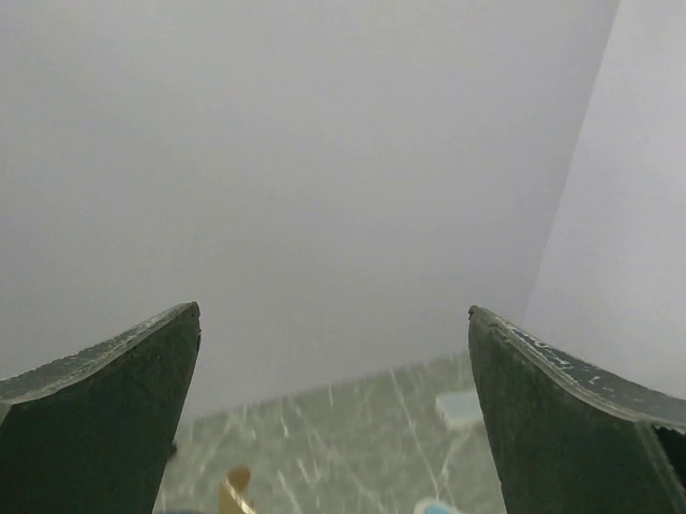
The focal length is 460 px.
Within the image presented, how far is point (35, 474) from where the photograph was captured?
2.85 inches

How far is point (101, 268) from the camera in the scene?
2.282 ft

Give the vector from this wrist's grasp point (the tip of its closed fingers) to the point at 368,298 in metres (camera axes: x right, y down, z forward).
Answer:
(0.054, 0.064, 0.782)

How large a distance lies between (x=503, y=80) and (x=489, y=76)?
0.112ft

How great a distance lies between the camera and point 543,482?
8.9 centimetres

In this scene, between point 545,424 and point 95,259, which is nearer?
point 545,424

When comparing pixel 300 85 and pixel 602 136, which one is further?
pixel 602 136

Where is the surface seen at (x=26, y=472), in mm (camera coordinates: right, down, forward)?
(-48, 33, 70)

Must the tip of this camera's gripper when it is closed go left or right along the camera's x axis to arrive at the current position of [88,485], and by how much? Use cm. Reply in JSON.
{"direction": "left", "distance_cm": 4.5}

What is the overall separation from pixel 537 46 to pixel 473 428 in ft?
2.401

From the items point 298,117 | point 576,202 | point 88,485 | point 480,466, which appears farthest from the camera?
point 576,202

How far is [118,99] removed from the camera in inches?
24.03

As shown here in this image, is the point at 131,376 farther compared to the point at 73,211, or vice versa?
the point at 73,211

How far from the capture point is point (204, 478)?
0.758 meters

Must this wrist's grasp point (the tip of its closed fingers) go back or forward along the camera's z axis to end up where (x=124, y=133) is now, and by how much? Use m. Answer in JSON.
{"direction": "forward", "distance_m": 0.482}

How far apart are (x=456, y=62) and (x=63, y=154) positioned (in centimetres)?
61.7

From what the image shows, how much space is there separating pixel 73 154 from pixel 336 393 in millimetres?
642

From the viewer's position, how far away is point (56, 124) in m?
0.595

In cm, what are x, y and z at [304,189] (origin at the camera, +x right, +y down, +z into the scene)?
(-6.3, -11.3, 77.2)

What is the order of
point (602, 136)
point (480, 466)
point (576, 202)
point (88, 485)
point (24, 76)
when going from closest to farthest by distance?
point (88, 485) < point (24, 76) < point (480, 466) < point (602, 136) < point (576, 202)

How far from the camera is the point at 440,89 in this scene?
0.791m

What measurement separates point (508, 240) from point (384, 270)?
0.313m

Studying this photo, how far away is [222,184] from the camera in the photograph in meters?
0.715

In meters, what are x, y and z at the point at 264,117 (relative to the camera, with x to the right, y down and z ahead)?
(-0.117, -0.209, 0.695)

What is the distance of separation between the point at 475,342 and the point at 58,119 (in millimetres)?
641

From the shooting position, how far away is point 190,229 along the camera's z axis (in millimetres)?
725

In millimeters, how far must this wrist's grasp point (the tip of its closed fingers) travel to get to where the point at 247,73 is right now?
596
